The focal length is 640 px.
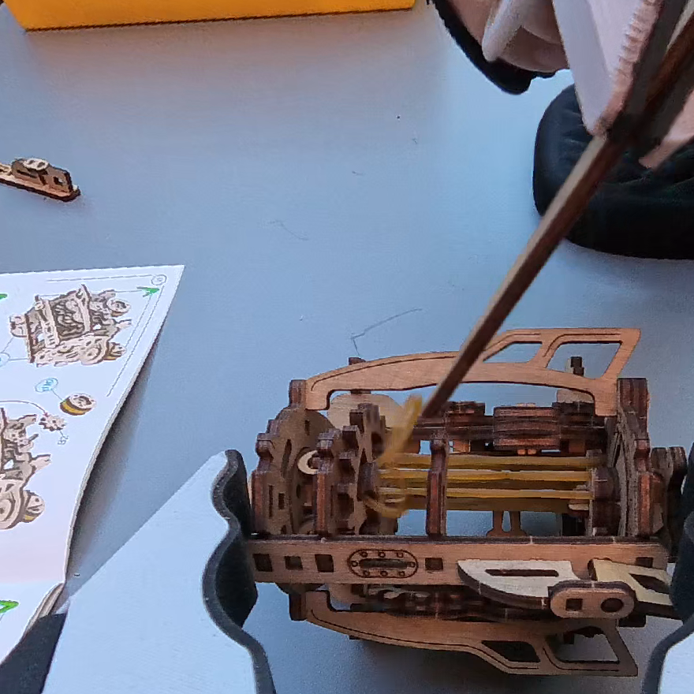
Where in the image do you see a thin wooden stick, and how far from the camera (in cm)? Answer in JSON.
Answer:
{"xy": [539, 251], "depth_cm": 9.9}

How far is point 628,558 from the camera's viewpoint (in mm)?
104

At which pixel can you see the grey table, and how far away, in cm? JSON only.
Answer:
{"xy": [285, 169], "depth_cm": 35.8}

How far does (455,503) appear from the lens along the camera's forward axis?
13.4 centimetres

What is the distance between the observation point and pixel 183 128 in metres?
0.41

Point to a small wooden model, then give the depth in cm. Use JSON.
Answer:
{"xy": [462, 505], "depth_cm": 13.3}

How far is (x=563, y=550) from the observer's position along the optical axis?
10.6cm

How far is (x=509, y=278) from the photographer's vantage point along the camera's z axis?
107 mm

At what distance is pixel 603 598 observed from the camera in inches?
3.76

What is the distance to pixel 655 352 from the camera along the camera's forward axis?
8.73 inches
